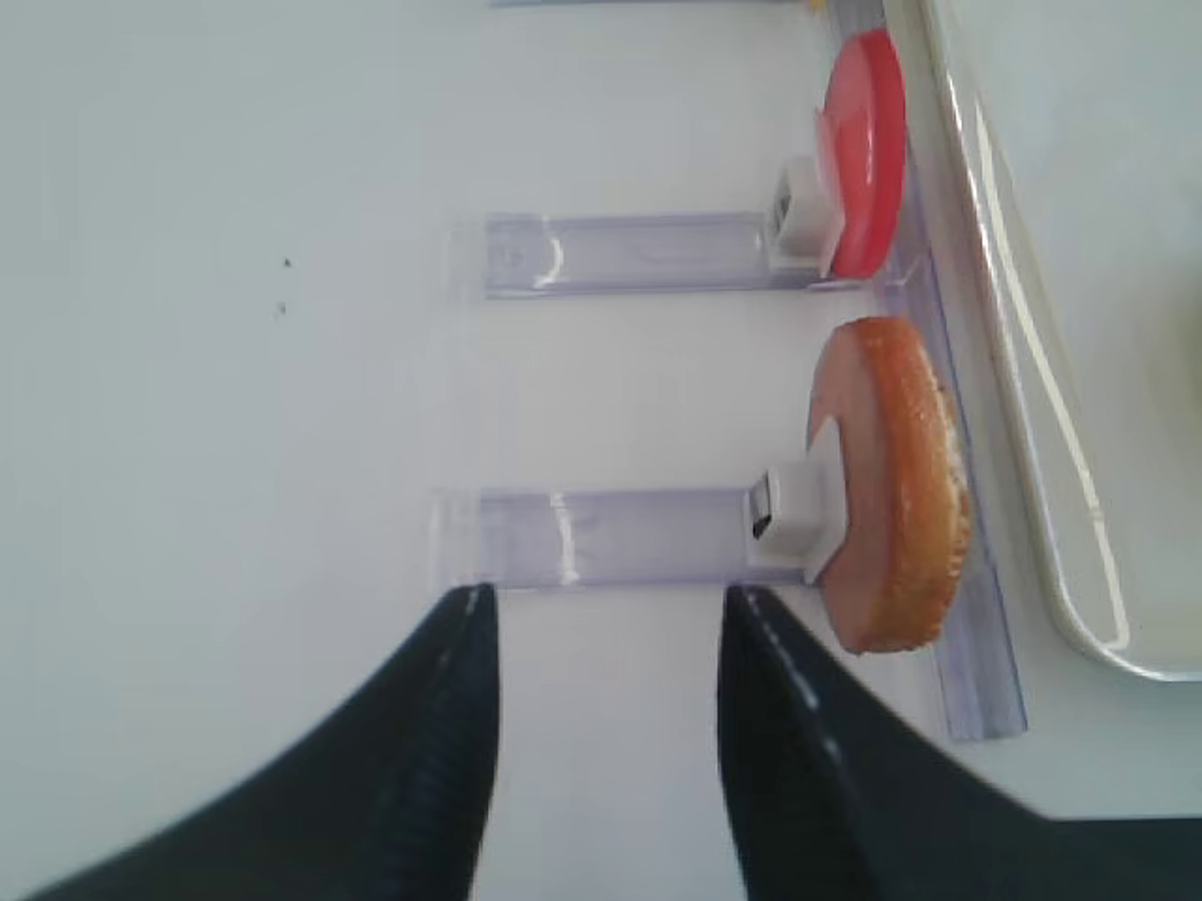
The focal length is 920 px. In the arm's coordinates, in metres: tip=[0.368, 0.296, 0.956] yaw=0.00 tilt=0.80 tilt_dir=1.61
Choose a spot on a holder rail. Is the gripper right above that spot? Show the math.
Holder rail: at (601, 535)
Spot straight below the gripper: (627, 742)
Error right in the image ≈ -0.008 m
Error up in the image ≈ 0.066 m
Image right, in the arm's axes = (cos(yaw), sin(yaw)) = (cos(0.00), sin(0.00)) = (1.000, 0.000)
Image up, in the arm's axes = (-sin(yaw), cos(yaw)) = (0.000, 1.000)
Move = error right × image right + error up × image up = -0.008 × (1.000, 0.000) + 0.066 × (0.000, 1.000) = (-0.008, 0.066) m
New position = tip + move = (0.368, 0.296) + (-0.008, 0.066) = (0.360, 0.362) m
Length of the move = √((-0.008)² + 0.066²) = 0.066 m
Lined up (within 0.02 m)? 0.066 ≥ 0.02, so no
